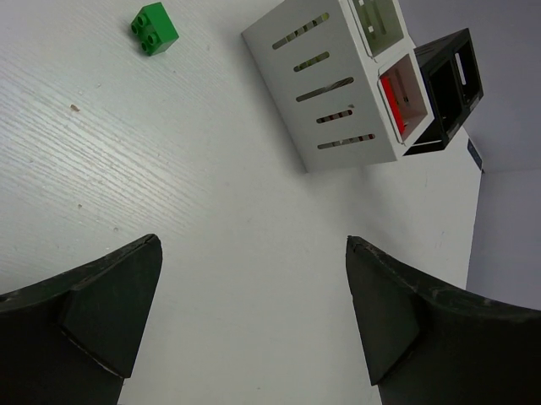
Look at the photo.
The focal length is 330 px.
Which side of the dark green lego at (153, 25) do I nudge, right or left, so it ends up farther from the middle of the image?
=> Right
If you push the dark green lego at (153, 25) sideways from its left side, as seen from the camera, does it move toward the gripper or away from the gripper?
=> Toward the gripper
